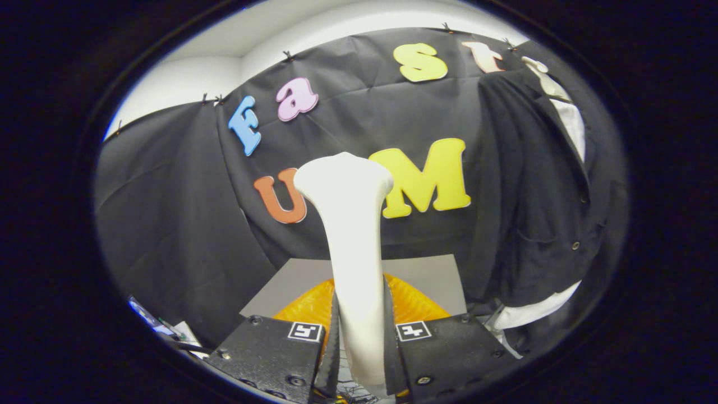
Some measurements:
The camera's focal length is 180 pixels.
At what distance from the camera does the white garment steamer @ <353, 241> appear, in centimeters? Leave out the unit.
11.9

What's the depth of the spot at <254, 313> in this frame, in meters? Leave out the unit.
0.274

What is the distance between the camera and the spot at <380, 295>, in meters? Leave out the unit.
0.102

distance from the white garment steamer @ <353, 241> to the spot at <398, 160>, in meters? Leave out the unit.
0.516

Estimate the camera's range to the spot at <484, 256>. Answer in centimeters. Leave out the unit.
60.4

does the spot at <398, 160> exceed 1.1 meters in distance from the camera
no

